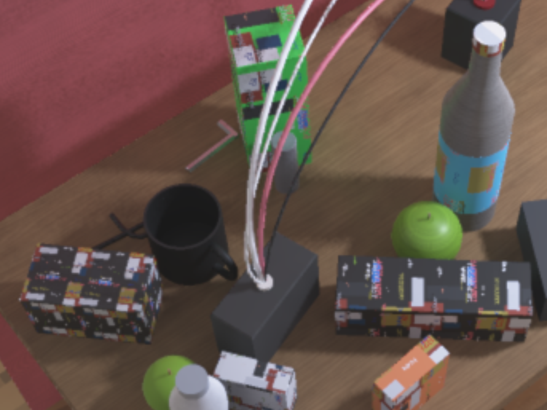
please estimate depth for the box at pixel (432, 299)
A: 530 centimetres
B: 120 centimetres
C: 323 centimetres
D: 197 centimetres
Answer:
B
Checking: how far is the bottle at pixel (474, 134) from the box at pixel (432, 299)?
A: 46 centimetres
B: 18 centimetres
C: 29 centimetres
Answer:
B
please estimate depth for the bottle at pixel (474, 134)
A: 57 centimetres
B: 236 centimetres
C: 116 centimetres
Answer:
C
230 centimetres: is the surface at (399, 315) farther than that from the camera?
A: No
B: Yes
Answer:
A
